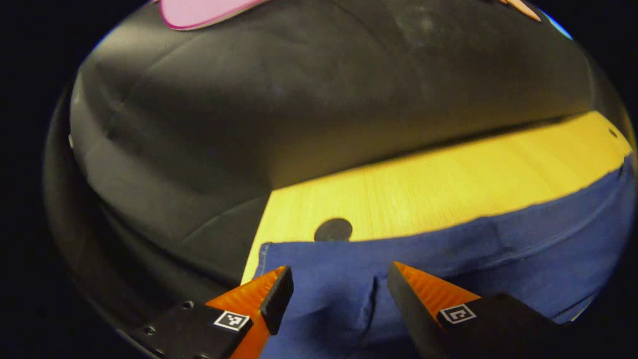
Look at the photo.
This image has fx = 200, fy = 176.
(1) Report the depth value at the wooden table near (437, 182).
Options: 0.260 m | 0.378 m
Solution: 0.260 m
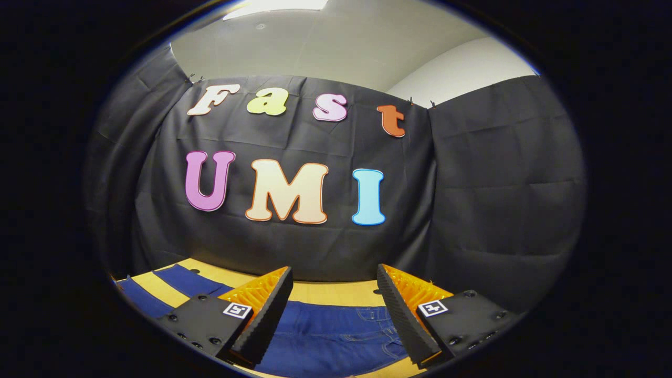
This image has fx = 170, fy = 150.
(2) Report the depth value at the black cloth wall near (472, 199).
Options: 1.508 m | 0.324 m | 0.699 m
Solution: 0.699 m
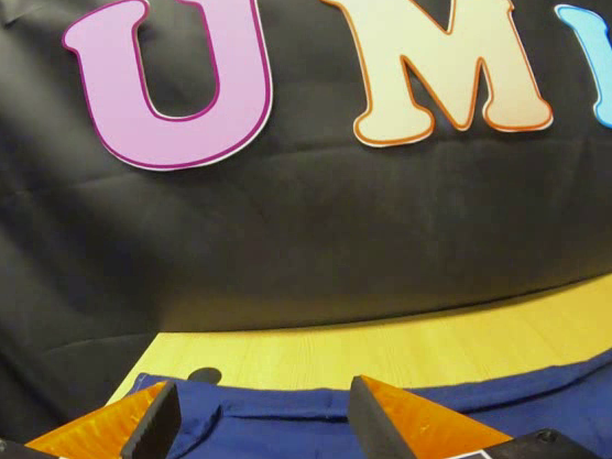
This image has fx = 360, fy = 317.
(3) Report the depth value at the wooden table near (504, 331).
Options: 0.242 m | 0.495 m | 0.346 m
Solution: 0.495 m
